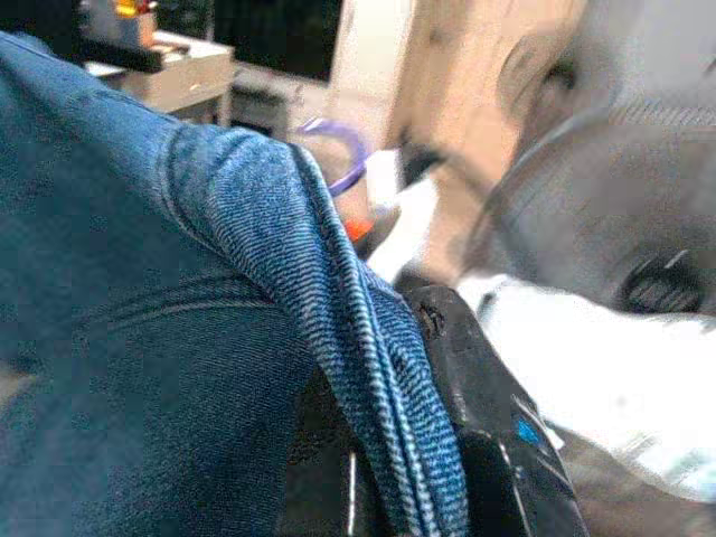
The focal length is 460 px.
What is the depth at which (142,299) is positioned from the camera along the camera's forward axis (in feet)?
0.442

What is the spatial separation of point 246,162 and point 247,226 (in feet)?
0.067

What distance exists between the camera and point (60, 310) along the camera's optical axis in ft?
0.539

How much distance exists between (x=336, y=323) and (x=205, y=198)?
0.054 m

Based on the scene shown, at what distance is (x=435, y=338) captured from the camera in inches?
2.68

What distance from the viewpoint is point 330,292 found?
0.067 meters

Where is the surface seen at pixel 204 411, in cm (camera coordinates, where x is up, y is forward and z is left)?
(-3.4, 10.6, 3.7)

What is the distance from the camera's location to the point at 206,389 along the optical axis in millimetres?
108

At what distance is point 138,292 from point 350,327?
0.326 ft

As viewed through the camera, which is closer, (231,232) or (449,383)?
(449,383)

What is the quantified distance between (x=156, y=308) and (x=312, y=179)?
2.83 inches

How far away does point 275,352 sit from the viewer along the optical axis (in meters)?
0.103

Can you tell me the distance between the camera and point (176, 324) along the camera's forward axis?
0.399ft

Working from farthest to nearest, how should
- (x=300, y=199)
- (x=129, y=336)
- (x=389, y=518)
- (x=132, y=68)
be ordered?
(x=132, y=68), (x=129, y=336), (x=300, y=199), (x=389, y=518)

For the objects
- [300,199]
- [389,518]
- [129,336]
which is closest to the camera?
[389,518]

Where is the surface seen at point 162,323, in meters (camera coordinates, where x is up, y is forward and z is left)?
(-0.016, 0.126, 0.055)

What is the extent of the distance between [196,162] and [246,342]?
4.5 centimetres

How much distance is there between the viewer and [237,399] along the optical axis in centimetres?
10.3

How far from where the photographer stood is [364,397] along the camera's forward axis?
0.194ft

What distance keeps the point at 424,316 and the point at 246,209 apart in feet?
0.136

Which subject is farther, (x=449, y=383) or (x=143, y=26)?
(x=143, y=26)

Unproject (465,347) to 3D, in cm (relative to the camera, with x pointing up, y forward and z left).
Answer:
(-1.2, 6.8, -1.6)
